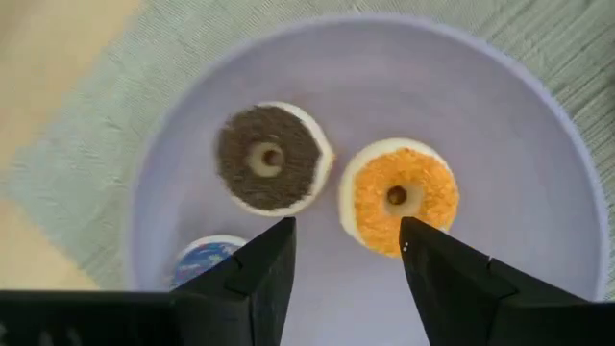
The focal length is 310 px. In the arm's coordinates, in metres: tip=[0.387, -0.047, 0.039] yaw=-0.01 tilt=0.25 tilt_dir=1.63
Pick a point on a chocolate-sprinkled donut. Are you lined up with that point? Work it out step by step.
Chocolate-sprinkled donut: at (267, 159)
Spot straight below the gripper: (334, 212)
Error right in the picture ≈ -0.028 m
Error up in the picture ≈ 0.025 m
Picture right, in the arm's axes = (cos(yaw), sin(yaw)) = (cos(-0.01), sin(-0.01)) = (1.000, -0.010)
Picture up, in the arm's axes = (-sin(yaw), cos(yaw)) = (0.010, 1.000)
Move = error right × picture right + error up × picture up = -0.028 × (1.000, -0.010) + 0.025 × (0.010, 1.000) = (-0.028, 0.025) m
Goal = tip + move = (0.387, -0.047) + (-0.028, 0.025) = (0.359, -0.022) m
Distance to move = √((-0.028)² + 0.025²) = 0.038 m
Lined up (within 0.02 m)? 0.038 ≥ 0.02, so no
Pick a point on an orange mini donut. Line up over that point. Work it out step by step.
Orange mini donut: at (399, 195)
Spot straight below the gripper: (334, 212)
Error right in the picture ≈ 0.026 m
Error up in the picture ≈ 0.009 m
Picture right, in the arm's axes = (cos(yaw), sin(yaw)) = (cos(-0.01), sin(-0.01)) = (1.000, -0.010)
Picture up, in the arm's axes = (-sin(yaw), cos(yaw)) = (0.010, 1.000)
Move = error right × picture right + error up × picture up = 0.026 × (1.000, -0.010) + 0.009 × (0.010, 1.000) = (0.026, 0.009) m
Goal = tip + move = (0.387, -0.047) + (0.026, 0.009) = (0.413, -0.038) m
Distance to move = √(0.026² + 0.009²) = 0.028 m
Lined up before the move (within 0.02 m)? 0.028 ≥ 0.02, so no
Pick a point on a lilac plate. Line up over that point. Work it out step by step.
Lilac plate: at (500, 135)
Spot straight below the gripper: (334, 212)
Error right in the picture ≈ 0.068 m
Error up in the picture ≈ 0.034 m
Picture right, in the arm's axes = (cos(yaw), sin(yaw)) = (cos(-0.01), sin(-0.01)) = (1.000, -0.010)
Picture up, in the arm's axes = (-sin(yaw), cos(yaw)) = (0.010, 1.000)
Move = error right × picture right + error up × picture up = 0.068 × (1.000, -0.010) + 0.034 × (0.010, 1.000) = (0.068, 0.033) m
Goal = tip + move = (0.387, -0.047) + (0.068, 0.033) = (0.455, -0.014) m
Distance to move = √(0.068² + 0.033²) = 0.076 m
Lined up before the move (within 0.02 m)? 0.076 ≥ 0.02, so no
